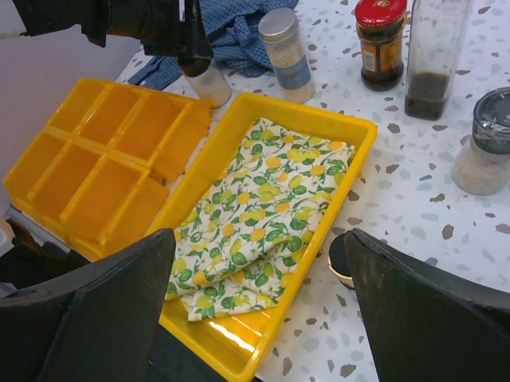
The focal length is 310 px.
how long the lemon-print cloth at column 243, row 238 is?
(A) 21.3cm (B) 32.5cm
(B)
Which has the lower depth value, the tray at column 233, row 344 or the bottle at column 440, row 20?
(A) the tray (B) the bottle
(B)
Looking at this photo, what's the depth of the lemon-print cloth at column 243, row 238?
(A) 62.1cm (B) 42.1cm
(B)
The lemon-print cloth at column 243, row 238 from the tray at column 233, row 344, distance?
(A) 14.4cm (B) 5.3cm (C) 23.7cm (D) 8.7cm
(A)
